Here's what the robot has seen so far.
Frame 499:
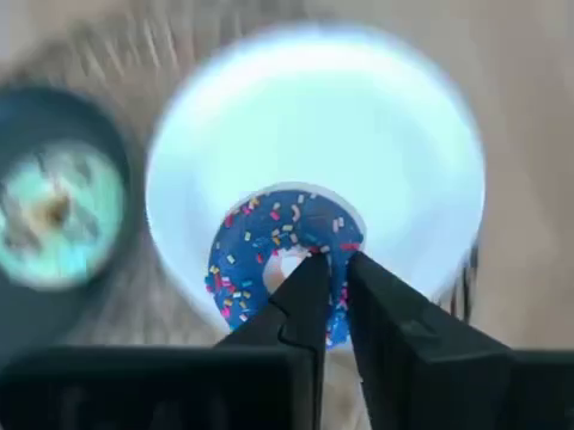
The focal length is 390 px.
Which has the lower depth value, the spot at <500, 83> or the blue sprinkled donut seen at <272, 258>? blue sprinkled donut seen at <272, 258>
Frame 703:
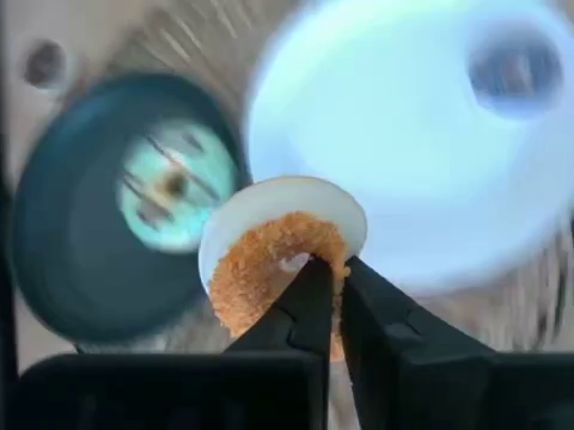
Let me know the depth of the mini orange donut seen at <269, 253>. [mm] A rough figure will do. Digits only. 106
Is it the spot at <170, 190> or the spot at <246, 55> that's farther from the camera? spot at <246, 55>
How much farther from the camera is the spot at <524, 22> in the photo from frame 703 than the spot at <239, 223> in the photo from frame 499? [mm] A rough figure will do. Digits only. 103
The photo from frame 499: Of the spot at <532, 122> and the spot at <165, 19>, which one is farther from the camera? spot at <165, 19>
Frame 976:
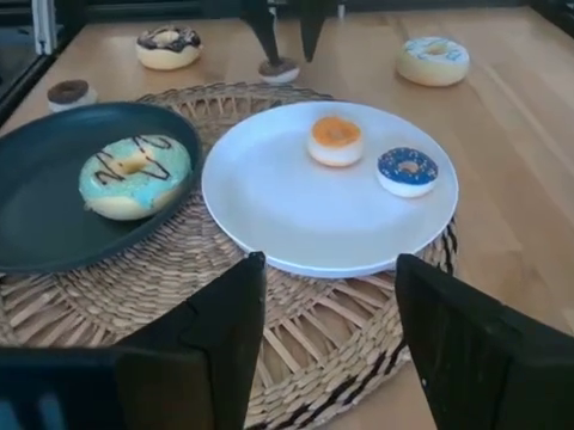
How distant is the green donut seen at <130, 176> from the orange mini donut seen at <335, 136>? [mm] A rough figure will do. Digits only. 164
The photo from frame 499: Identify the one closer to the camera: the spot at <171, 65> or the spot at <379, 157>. spot at <379, 157>
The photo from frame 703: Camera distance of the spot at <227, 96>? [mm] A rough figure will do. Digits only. 287
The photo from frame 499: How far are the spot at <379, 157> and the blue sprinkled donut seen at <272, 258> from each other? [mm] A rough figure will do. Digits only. 150
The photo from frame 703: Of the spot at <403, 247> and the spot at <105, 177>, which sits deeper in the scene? spot at <105, 177>
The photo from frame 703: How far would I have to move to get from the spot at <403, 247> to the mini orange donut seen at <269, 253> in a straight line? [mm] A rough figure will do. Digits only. 136
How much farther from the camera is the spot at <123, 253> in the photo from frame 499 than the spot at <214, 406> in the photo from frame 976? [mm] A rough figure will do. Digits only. 167
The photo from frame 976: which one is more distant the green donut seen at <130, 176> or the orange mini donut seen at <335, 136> orange mini donut
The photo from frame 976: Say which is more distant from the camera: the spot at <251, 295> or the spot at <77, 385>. spot at <251, 295>
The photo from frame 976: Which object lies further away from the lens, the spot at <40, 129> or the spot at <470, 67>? spot at <470, 67>
